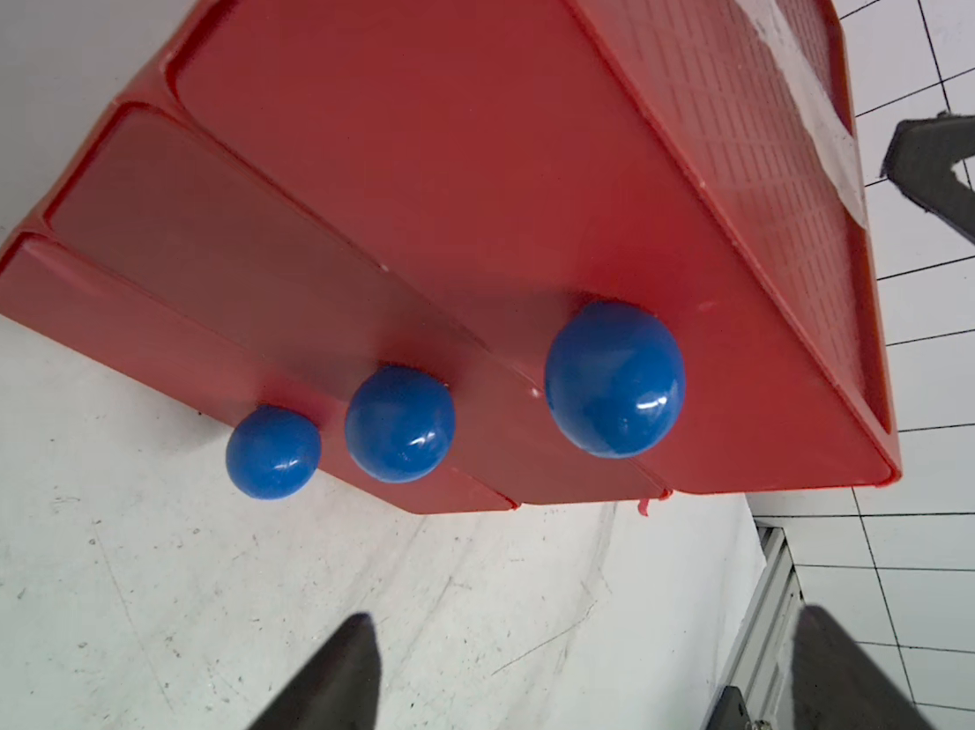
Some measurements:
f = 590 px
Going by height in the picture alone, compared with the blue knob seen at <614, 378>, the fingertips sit lower.
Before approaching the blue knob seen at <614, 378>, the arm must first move 1.0 centimetres right and 2.1 centimetres up.
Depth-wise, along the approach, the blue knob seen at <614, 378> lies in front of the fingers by 3.7 centimetres.
